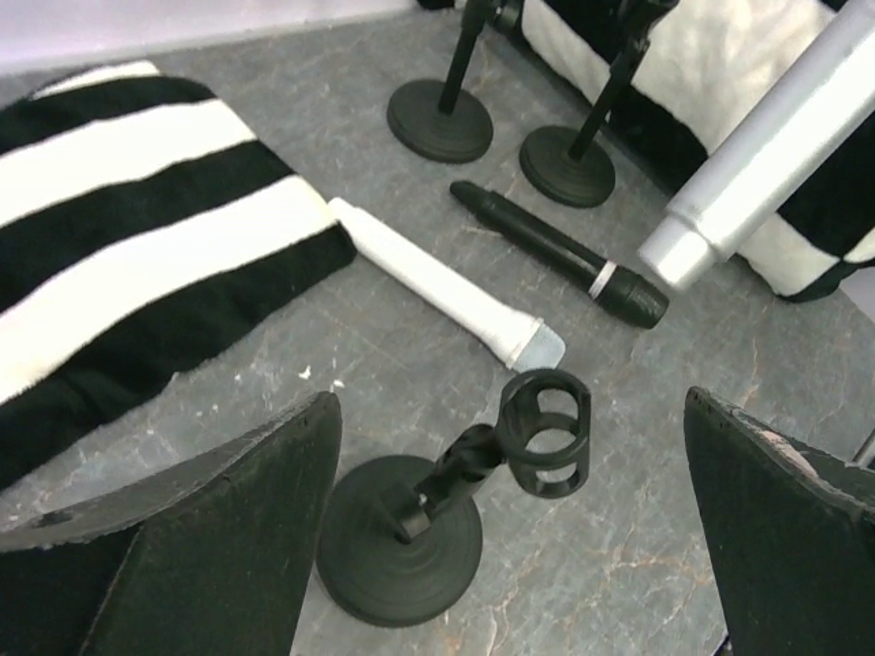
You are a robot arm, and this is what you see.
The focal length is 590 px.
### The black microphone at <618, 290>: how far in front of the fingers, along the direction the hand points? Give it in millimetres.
around 296 mm

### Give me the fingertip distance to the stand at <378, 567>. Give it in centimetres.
around 27.9 cm

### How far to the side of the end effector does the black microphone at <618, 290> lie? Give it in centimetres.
9.7 cm to the right

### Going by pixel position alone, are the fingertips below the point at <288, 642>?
no

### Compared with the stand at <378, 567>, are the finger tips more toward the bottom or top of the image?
top

